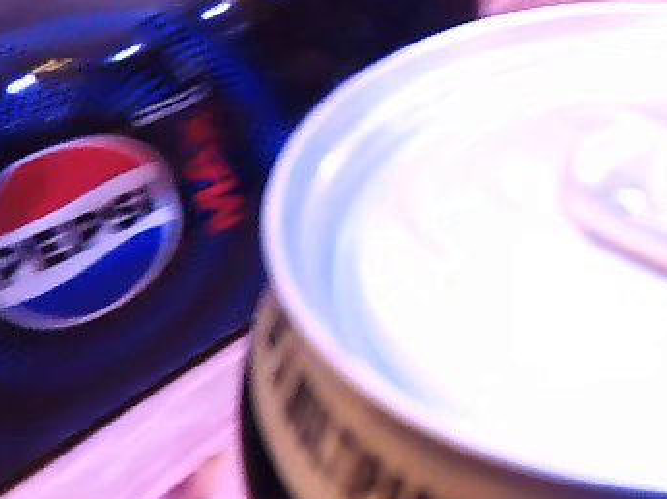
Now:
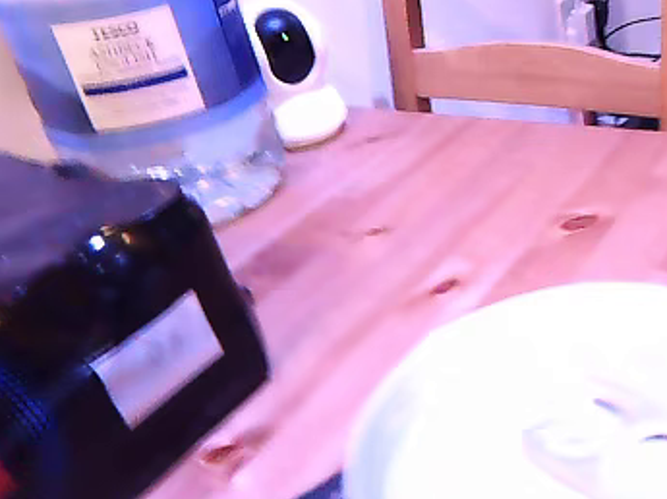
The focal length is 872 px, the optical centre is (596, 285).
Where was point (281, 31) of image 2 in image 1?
out of view
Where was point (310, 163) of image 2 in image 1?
out of view
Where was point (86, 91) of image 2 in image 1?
out of view
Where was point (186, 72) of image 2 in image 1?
out of view
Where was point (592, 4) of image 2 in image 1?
out of view
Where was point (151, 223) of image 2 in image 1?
out of view
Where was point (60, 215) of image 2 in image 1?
out of view
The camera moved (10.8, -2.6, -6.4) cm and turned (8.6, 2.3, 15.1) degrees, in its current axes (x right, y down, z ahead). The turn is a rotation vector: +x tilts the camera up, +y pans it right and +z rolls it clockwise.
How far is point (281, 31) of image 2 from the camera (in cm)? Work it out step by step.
Match in image 1: out of view, so can't triangulate
Estimated depth ≈ 71.5 cm
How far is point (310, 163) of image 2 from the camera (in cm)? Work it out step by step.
Match in image 1: out of view, so can't triangulate
Estimated depth ≈ 73.0 cm
